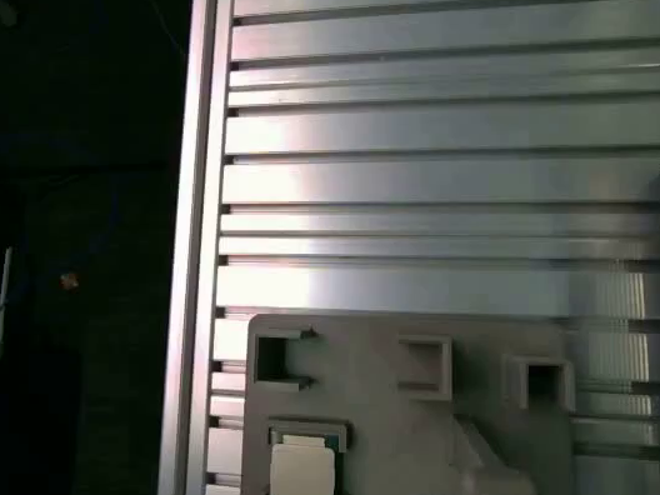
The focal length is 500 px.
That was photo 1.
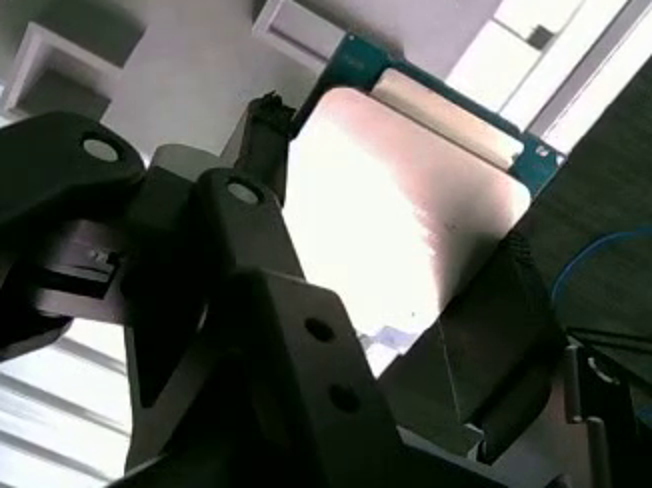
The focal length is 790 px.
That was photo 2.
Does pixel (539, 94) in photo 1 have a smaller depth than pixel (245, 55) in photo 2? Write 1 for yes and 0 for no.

0

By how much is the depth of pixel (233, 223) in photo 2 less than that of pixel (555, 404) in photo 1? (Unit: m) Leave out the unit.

0.225

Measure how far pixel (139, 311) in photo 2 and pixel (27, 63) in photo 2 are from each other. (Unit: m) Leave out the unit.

0.183

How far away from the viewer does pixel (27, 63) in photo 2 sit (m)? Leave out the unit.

0.264

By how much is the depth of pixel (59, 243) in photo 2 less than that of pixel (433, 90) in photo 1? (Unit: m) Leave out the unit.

0.258

